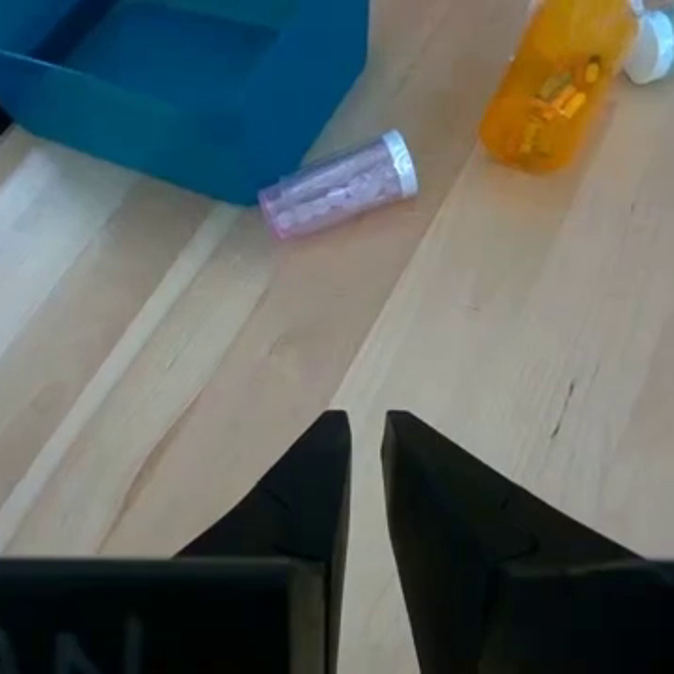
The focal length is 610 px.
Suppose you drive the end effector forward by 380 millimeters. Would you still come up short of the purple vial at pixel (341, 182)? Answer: No.
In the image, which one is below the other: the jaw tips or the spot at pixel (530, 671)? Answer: The spot at pixel (530, 671).
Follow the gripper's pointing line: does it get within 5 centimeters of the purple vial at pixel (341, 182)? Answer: Yes.
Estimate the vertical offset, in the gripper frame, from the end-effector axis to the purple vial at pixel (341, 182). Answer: Up by 33 millimeters.
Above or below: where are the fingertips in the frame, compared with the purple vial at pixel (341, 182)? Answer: Below.
